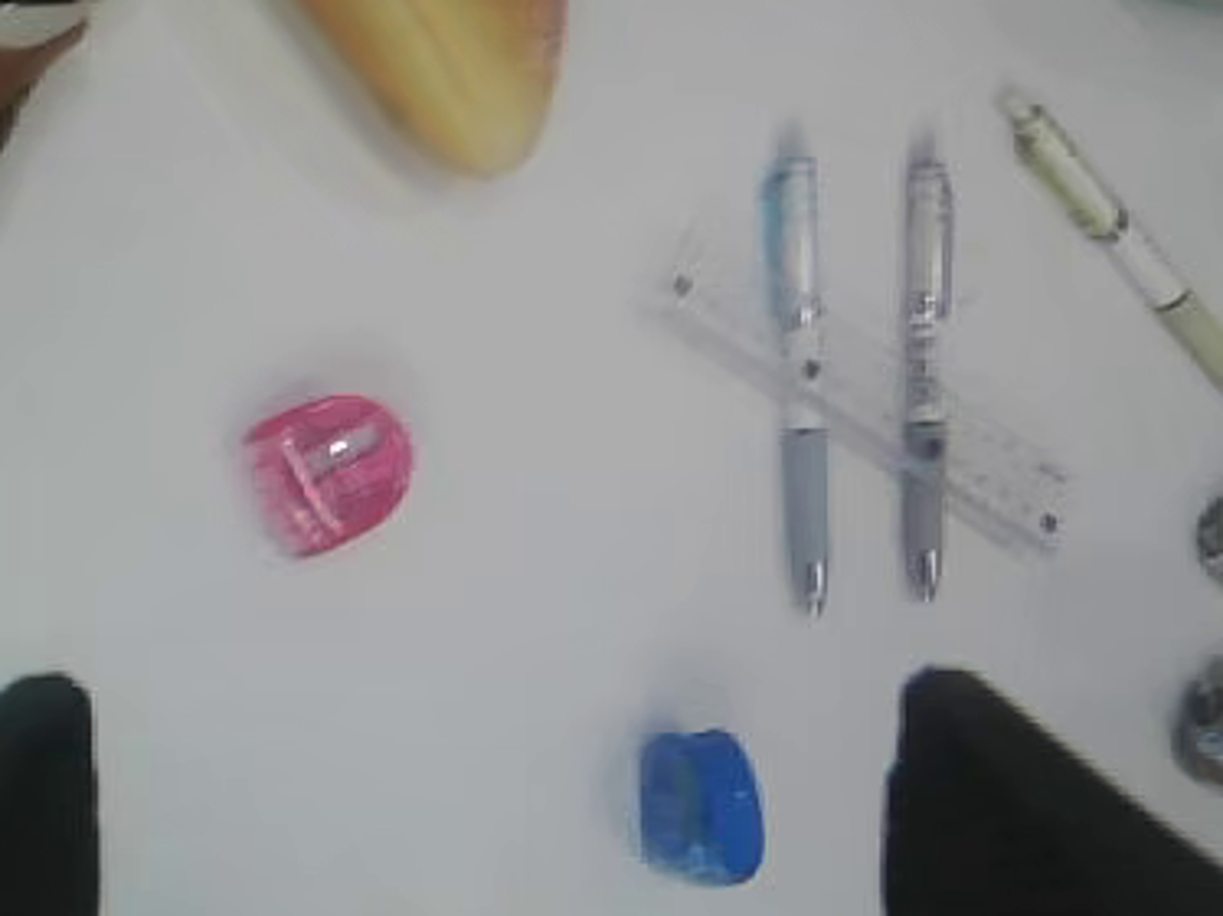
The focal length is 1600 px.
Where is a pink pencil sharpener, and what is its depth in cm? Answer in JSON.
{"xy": [328, 459], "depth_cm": 40.6}
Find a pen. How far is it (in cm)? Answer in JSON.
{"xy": [1048, 155], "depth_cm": 53.3}
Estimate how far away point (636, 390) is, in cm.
46.5
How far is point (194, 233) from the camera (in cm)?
41.6
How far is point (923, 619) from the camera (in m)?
0.499
